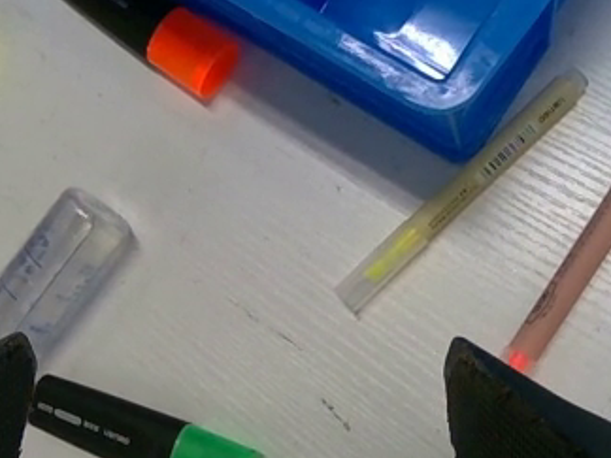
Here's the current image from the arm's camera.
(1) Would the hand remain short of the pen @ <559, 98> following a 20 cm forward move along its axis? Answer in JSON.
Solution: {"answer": false}
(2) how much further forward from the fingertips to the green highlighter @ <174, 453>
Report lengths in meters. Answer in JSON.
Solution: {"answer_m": 0.046}
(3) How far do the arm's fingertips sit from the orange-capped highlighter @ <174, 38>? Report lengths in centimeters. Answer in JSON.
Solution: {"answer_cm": 19.7}
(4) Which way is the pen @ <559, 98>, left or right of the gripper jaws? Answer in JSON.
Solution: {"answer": "right"}
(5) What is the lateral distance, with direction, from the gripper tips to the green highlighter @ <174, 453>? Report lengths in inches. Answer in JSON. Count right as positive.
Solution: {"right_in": -1.2}
